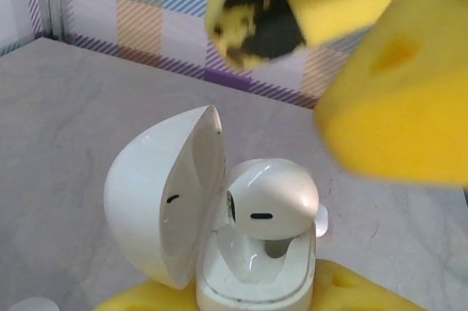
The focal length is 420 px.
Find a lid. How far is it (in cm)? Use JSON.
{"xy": [165, 179], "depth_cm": 6.5}
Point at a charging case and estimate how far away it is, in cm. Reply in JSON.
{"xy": [171, 227], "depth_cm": 6.5}
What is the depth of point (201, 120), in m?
0.084
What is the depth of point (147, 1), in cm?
72.6
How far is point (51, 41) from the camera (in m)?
0.716
